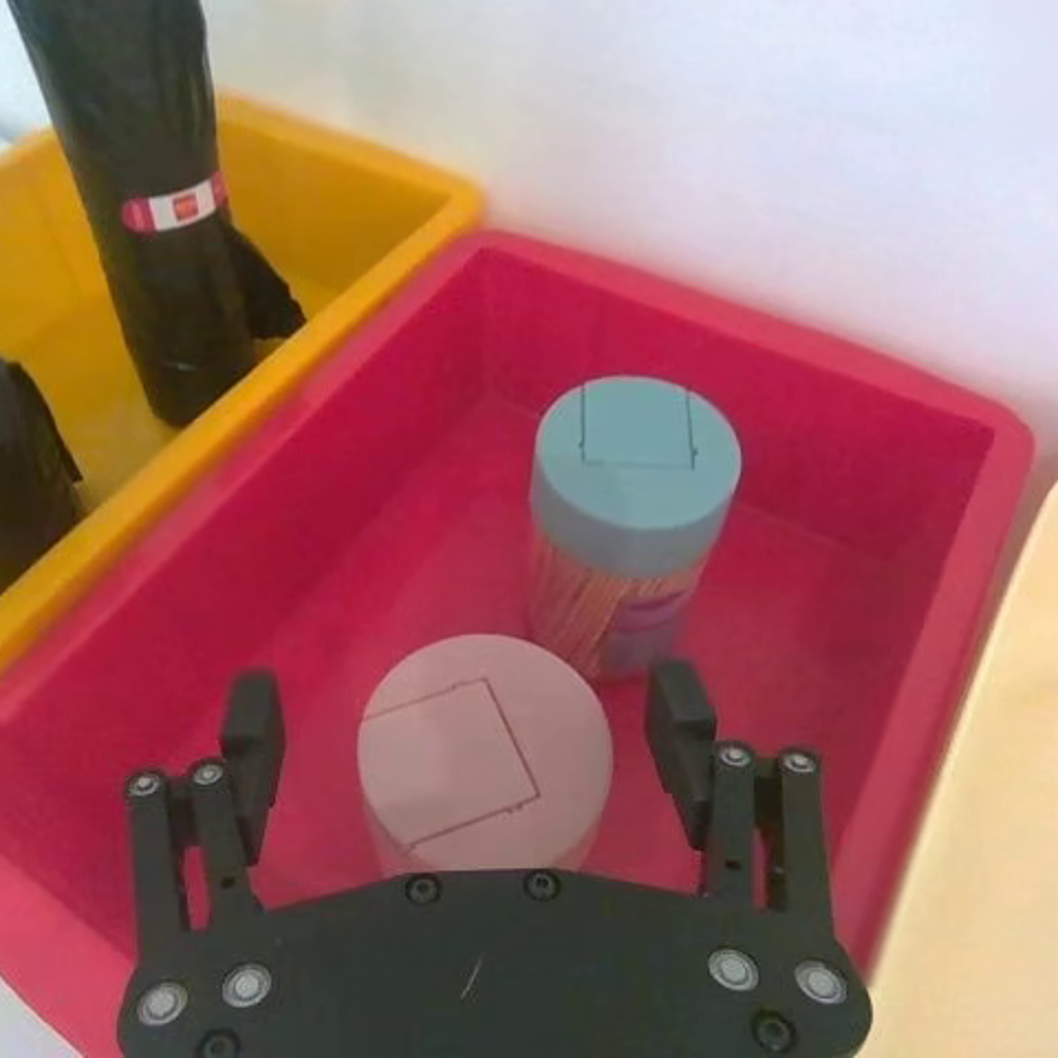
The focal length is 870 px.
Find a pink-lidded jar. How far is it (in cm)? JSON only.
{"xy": [481, 761], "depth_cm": 16.2}
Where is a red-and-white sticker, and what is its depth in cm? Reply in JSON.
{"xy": [150, 208], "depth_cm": 25.6}
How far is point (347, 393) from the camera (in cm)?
24.9
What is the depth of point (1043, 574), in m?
0.238
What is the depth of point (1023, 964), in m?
0.212
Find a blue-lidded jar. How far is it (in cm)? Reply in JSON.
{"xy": [629, 508], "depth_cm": 19.7}
